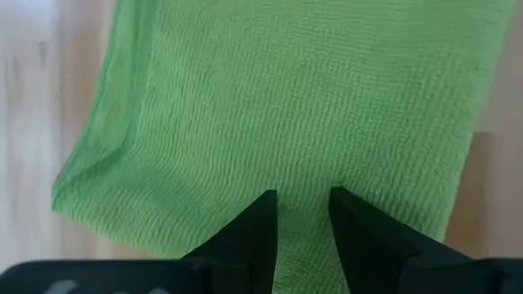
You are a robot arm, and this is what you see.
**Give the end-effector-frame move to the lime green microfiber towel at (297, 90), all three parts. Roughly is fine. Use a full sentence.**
In gripper coordinates, the offset from the fingertips to the lime green microfiber towel at (297, 90) is 0 centimeters to the left, 4 centimeters up and 1 centimeter forward.

